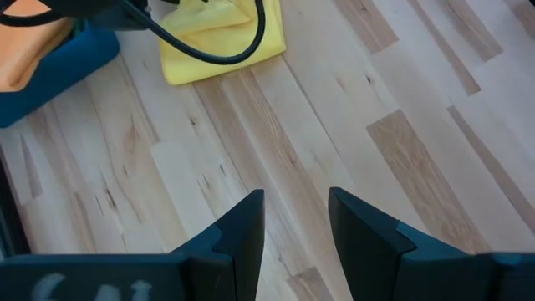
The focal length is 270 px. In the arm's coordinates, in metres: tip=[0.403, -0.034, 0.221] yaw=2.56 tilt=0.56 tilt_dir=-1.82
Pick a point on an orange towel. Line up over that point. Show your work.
Orange towel: pixel (28, 42)
Where the gripper would land: (316, 201)
Offset right in the picture ≈ -0.339 m
Offset up in the picture ≈ 0.193 m
Picture right, in the arm's axes = (cos(yaw), sin(yaw)) = (cos(2.56), sin(2.56)) = (-0.836, 0.549)
Picture up, in the arm's axes = (-sin(yaw), cos(yaw)) = (-0.549, -0.836)
Move = offset right * picture right + offset up * picture up = -0.339 * (-0.836, 0.549) + 0.193 * (-0.549, -0.836) = (0.177, -0.347) m
Target = tip + move = (0.403, -0.034) + (0.177, -0.347) = (0.580, -0.381) m
Length of the move = sqrt(0.177^2 + (-0.347)^2) = 0.390 m
Lined up to begin with (within 0.02 m)? 0.390 >= 0.02, so no
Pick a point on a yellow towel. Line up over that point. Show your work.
Yellow towel: pixel (214, 24)
Where the gripper would land: (316, 201)
Offset right in the picture ≈ -0.117 m
Offset up in the picture ≈ 0.218 m
Picture right, in the arm's axes = (cos(yaw), sin(yaw)) = (cos(2.56), sin(2.56)) = (-0.836, 0.549)
Picture up, in the arm's axes = (-sin(yaw), cos(yaw)) = (-0.549, -0.836)
Move = offset right * picture right + offset up * picture up = -0.117 * (-0.836, 0.549) + 0.218 * (-0.549, -0.836) = (-0.022, -0.246) m
Target = tip + move = (0.403, -0.034) + (-0.022, -0.246) = (0.381, -0.280) m
Length of the move = sqrt((-0.022)^2 + (-0.246)^2) = 0.247 m
Lined up to begin with (within 0.02 m)? 0.247 >= 0.02, so no
